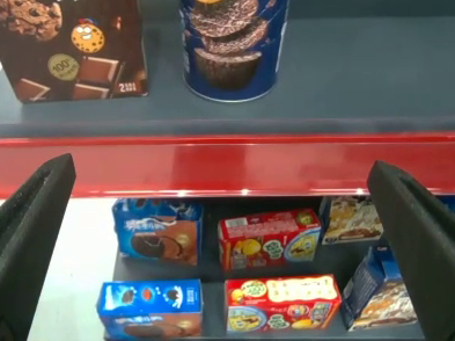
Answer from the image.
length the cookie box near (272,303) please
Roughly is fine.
143 mm
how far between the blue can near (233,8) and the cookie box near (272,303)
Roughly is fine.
370 mm
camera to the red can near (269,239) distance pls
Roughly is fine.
528 mm
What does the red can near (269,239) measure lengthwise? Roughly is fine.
140 mm
